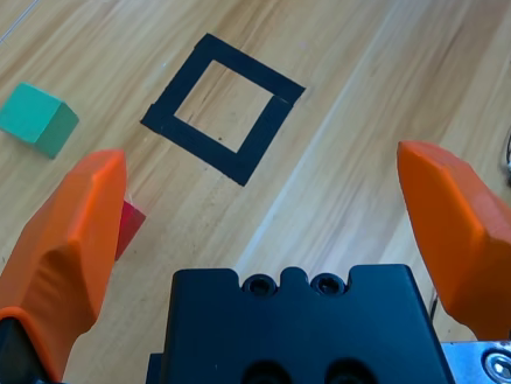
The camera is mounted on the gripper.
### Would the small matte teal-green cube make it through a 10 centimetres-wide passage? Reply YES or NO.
YES

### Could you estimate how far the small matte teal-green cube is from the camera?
34.5 centimetres

